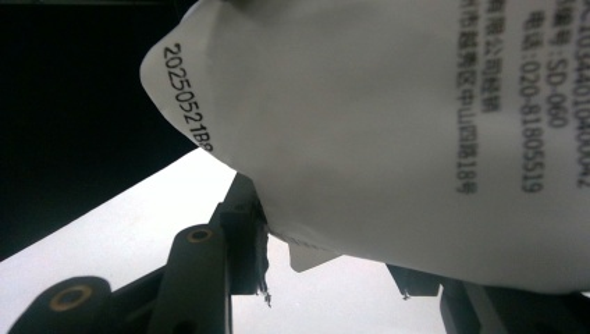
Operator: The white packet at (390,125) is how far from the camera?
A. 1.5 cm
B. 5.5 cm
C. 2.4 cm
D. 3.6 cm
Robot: B
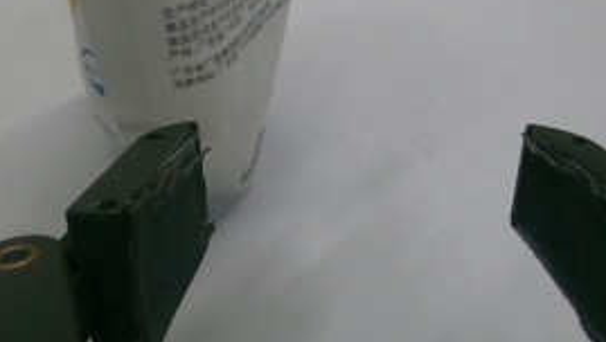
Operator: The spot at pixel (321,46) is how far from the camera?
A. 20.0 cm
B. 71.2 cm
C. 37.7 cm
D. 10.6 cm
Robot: A
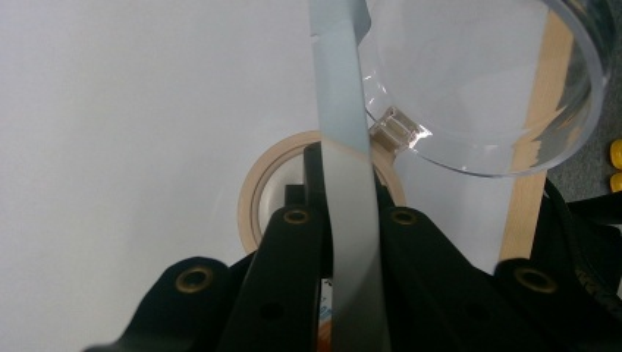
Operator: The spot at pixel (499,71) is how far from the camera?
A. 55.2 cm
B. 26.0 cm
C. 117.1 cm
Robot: B
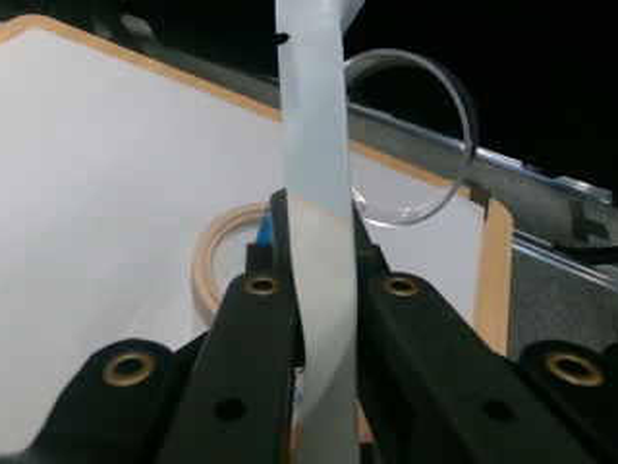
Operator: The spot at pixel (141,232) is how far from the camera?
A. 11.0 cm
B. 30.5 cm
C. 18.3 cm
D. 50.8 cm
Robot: B
